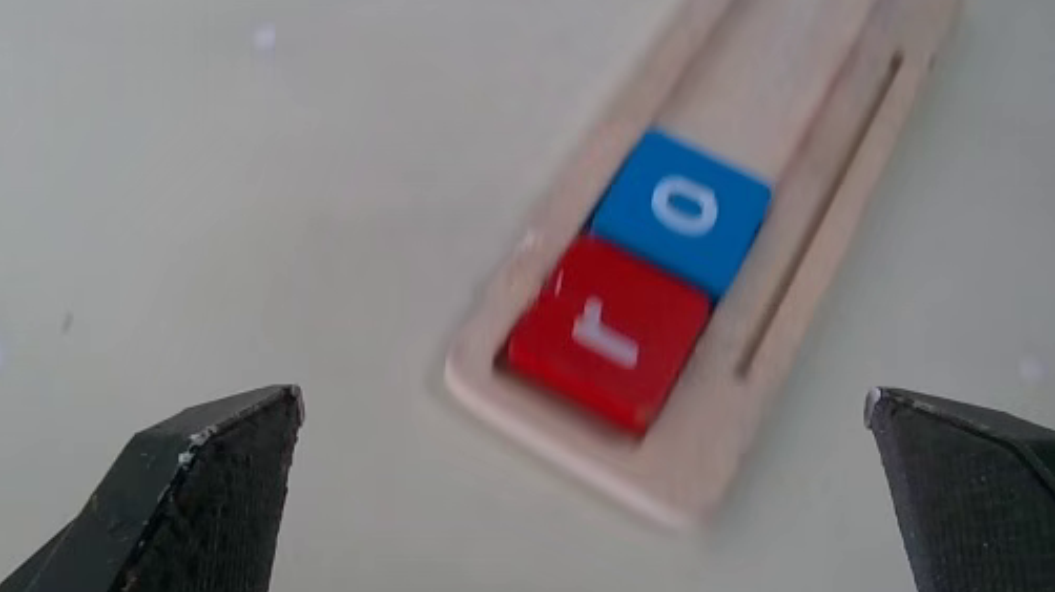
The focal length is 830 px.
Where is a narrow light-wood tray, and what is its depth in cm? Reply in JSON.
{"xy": [793, 59], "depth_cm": 19.6}
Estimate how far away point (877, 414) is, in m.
0.10
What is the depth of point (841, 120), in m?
0.19
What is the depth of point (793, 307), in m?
0.17
